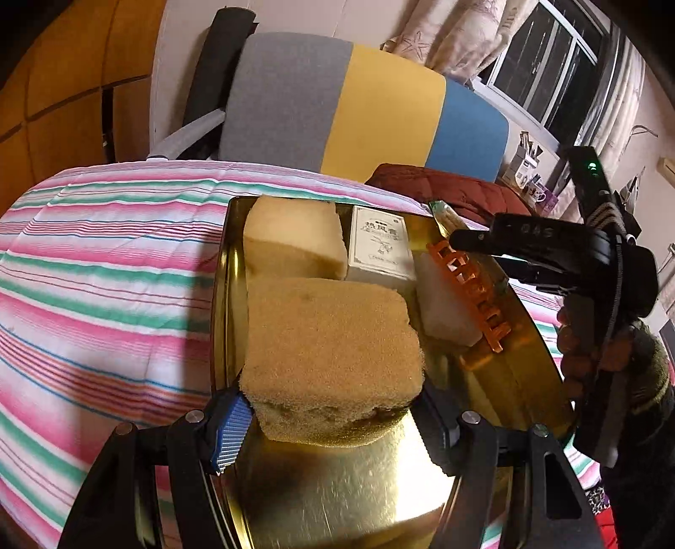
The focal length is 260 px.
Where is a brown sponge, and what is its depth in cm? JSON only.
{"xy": [333, 346], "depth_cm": 10.1}
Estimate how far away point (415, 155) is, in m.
0.821
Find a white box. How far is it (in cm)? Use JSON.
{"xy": [380, 245], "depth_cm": 19.7}
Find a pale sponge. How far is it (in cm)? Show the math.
Location: (291, 241)
Opposite edges: (243, 235), (342, 239)
Span in the image = √((342 - 243)² + (239 - 235)²) = 99 px
Actual span ≈ 7.0 cm
Distance = focal length · actual span / span in the image = 260 · 7.0 / 99 = 18.4 cm
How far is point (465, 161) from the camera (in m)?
0.838
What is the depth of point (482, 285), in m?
0.204
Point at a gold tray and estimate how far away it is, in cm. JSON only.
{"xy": [338, 498], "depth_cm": 12.3}
